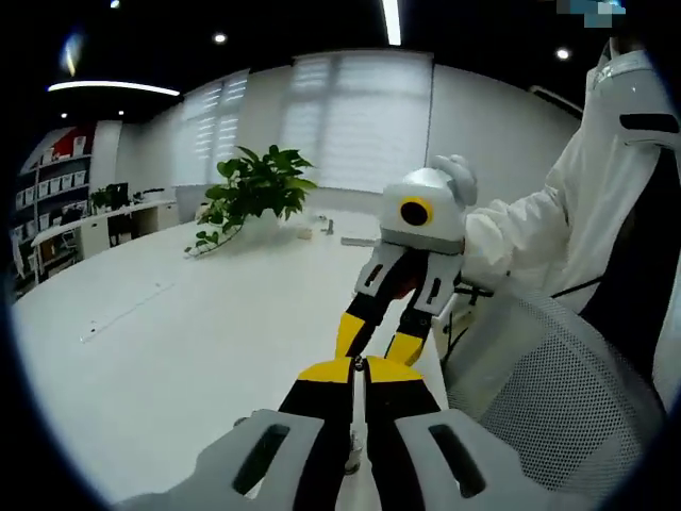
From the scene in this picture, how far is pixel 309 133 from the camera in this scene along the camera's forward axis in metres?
2.162

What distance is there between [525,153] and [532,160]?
12.3 cm

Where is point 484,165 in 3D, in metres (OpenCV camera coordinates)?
(1.386, -0.997, 1.937)

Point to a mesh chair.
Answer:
(553,394)

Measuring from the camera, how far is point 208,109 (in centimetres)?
227.5

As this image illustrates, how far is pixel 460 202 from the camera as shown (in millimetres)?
166

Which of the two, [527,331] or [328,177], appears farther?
[328,177]

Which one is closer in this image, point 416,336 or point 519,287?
point 416,336

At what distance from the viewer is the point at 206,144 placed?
2422mm

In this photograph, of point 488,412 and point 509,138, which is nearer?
point 488,412

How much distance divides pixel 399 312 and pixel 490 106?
8.655 ft

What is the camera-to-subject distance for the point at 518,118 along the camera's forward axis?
166.6 centimetres

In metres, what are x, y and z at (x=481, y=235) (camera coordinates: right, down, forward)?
(0.150, -0.028, 0.233)

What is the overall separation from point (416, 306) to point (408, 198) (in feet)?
0.271

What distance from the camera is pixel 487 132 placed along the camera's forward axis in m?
1.821

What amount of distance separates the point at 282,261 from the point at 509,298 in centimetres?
56.8

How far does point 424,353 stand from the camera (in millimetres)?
314

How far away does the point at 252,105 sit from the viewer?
7.087 ft
